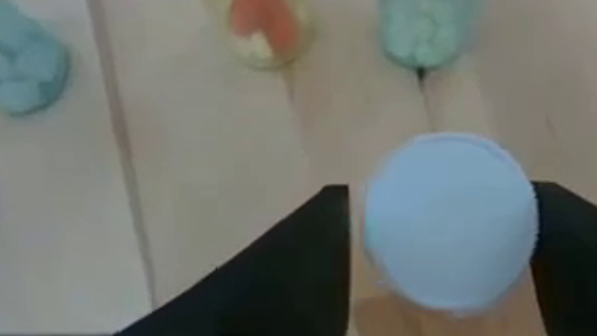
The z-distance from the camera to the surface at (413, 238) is 9.9cm.
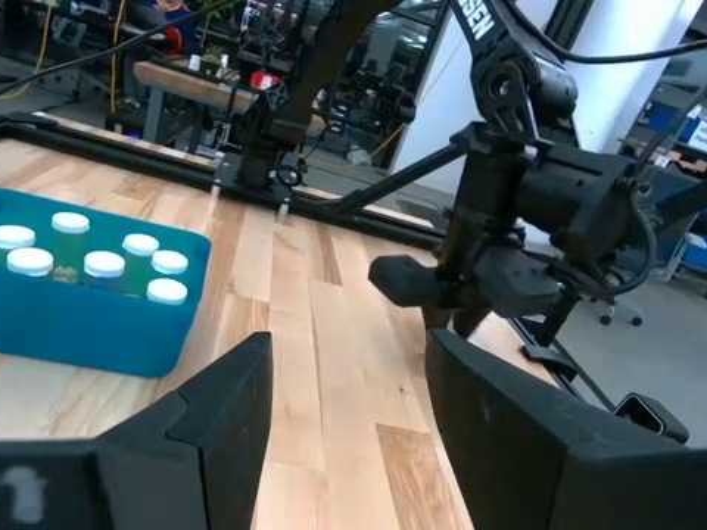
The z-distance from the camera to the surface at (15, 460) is 3.3cm.
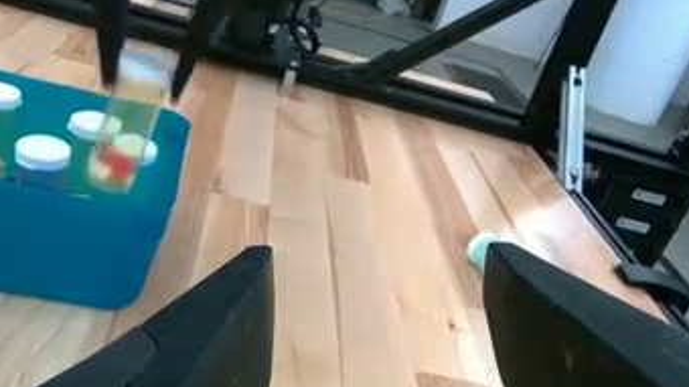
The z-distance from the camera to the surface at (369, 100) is 78.0cm.
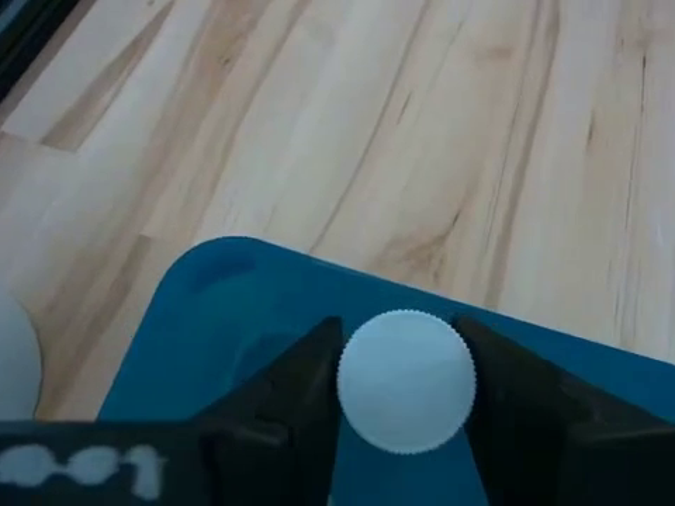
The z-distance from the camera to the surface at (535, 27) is 23.2cm.
